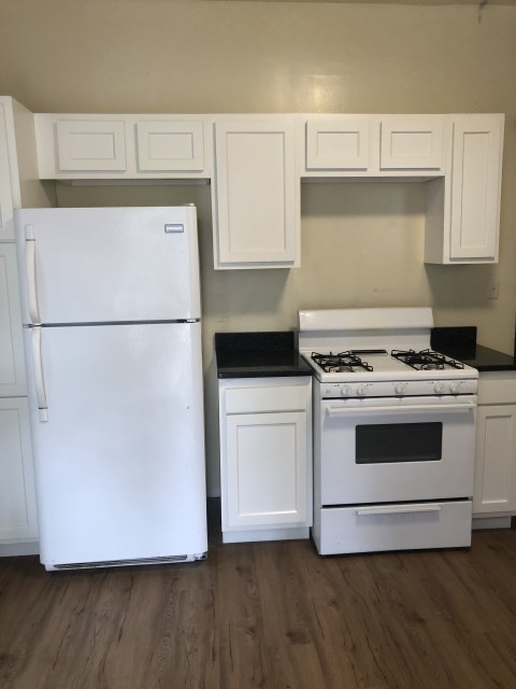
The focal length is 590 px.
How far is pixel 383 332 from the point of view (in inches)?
126

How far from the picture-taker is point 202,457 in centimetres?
263

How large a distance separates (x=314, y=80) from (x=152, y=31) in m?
0.86

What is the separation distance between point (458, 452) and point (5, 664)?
204 cm

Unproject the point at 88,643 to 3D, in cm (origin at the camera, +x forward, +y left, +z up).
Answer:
(220, 64, -112)

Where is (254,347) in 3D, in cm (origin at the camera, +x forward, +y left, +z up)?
(320, 2, -1)

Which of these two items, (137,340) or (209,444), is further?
(209,444)

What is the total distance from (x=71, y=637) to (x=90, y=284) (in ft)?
4.54

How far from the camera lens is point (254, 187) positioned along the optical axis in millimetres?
2805

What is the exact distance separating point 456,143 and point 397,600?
2135 millimetres

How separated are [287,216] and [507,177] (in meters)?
1.31

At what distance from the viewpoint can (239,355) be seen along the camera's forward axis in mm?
3129

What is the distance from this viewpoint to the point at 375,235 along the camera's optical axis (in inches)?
127

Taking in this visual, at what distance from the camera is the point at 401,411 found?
2635mm

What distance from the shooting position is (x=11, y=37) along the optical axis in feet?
9.59

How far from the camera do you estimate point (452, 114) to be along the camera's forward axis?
2906mm

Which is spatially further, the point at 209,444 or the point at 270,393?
the point at 209,444

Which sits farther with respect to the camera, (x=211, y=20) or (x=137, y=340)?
(x=211, y=20)

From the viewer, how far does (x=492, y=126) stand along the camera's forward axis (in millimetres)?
2877

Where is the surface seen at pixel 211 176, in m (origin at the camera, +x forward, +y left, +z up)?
(2.80, 0.22, 0.80)

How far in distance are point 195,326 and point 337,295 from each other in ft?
3.42
